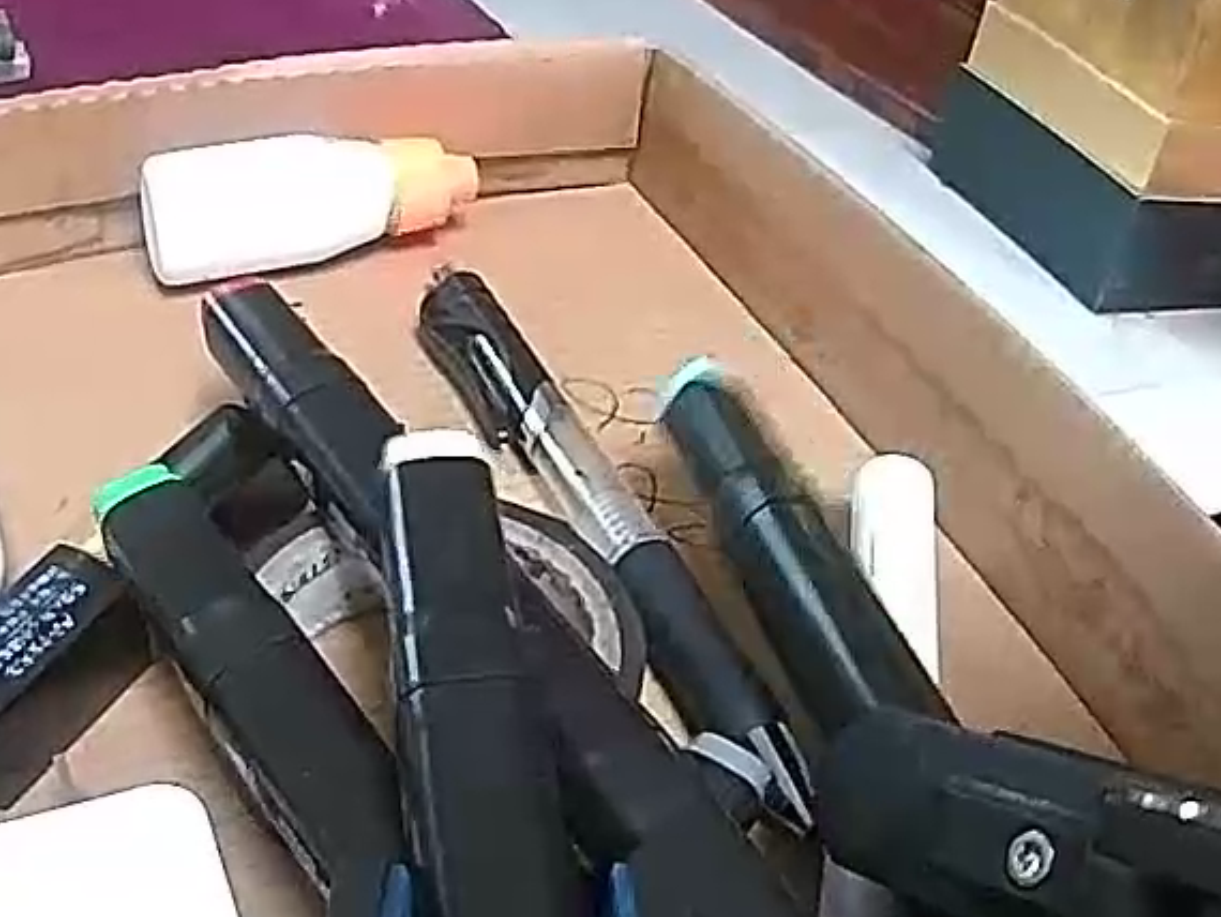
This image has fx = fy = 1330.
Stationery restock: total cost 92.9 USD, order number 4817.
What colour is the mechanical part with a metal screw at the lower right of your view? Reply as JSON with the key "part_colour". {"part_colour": "black"}
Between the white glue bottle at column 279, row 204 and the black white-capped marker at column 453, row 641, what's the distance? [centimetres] about 15.2 centimetres
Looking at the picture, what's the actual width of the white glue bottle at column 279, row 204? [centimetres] about 2.8 centimetres
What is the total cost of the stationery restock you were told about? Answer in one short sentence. The stationery restock costs 92.9 USD in total.
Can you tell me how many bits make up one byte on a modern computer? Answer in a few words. Eight bits
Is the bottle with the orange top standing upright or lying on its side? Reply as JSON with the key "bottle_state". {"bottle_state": "lying on its side"}
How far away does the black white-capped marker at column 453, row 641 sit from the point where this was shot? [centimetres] about 13.2 centimetres
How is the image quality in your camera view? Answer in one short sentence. The image is somewhat soft and blurry, with the brightest areas overexposed.
